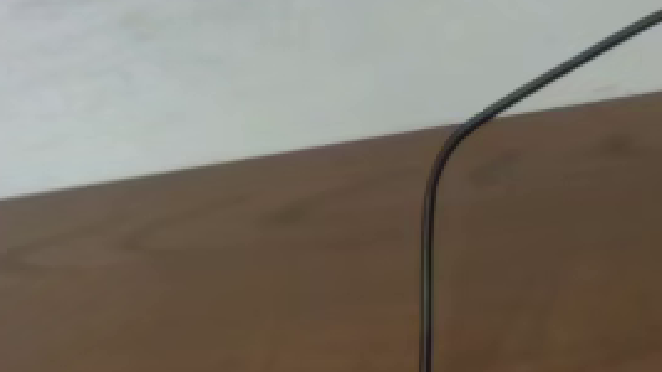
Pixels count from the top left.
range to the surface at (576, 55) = 58.5 centimeters.
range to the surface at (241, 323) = 45.1 centimeters.
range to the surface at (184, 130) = 65.0 centimeters.
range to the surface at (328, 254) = 49.3 centimeters.
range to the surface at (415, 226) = 49.8 centimeters.
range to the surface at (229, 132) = 64.6 centimeters.
